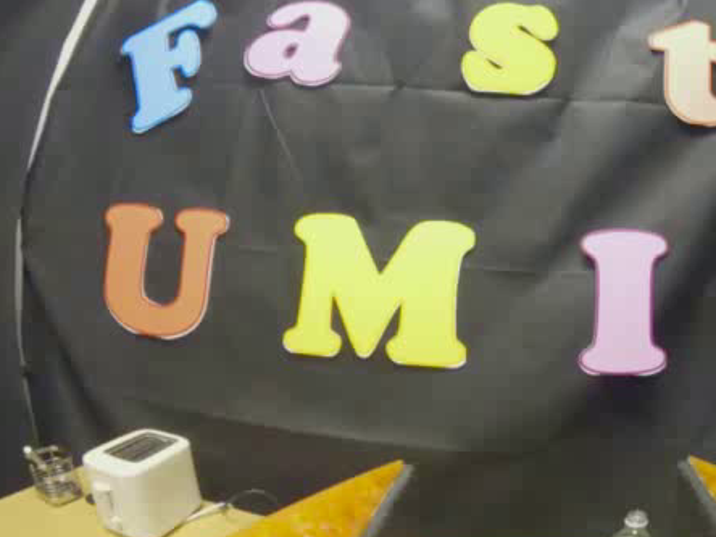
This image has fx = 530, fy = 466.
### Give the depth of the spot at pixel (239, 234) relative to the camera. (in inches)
41 inches

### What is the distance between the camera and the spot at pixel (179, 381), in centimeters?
102 centimeters

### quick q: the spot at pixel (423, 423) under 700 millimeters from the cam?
no

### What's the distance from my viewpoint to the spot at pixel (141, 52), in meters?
1.07 meters

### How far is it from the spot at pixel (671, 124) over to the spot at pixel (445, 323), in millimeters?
635 millimeters

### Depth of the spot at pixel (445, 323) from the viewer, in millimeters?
947 millimeters

